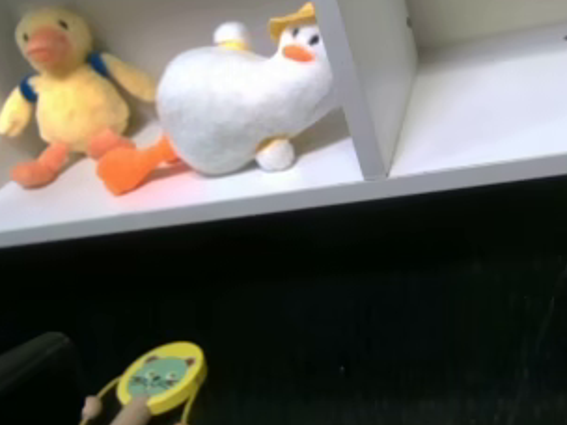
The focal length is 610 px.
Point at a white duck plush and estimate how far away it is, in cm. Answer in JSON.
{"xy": [239, 101], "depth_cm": 34.4}
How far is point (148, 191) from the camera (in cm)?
38.5
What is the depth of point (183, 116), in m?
0.353
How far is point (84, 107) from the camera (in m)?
0.452
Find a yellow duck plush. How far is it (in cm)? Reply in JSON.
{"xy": [69, 94], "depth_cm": 45.0}
